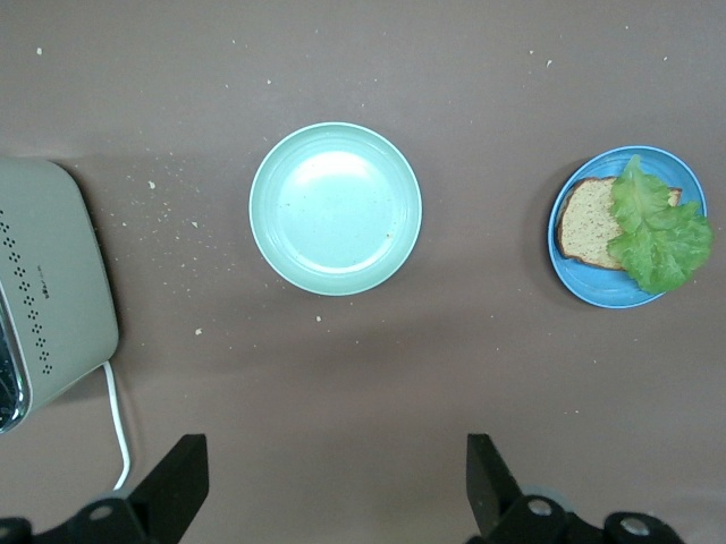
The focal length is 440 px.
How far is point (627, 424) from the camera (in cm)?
60.9
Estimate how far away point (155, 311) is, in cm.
54.0
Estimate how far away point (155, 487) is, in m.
0.115
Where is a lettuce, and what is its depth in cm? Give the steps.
Location: (664, 243)
Edge pixels: (612, 200), (697, 268)
Span in the image = sqrt((697 - 612)^2 + (268 - 200)^2) = 109 px
Actual span ≈ 13.8 cm
Depth = focal length * actual span / span in the image = 440 * 13.8 / 109 = 55.7 cm
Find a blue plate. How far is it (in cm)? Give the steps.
Location: (334, 195)
Edge pixels: (335, 122), (335, 295)
Span in the image = 295 - 122 = 173 px
Actual span ≈ 19.9 cm
Depth = focal length * actual span / span in the image = 440 * 19.9 / 173 = 50.6 cm
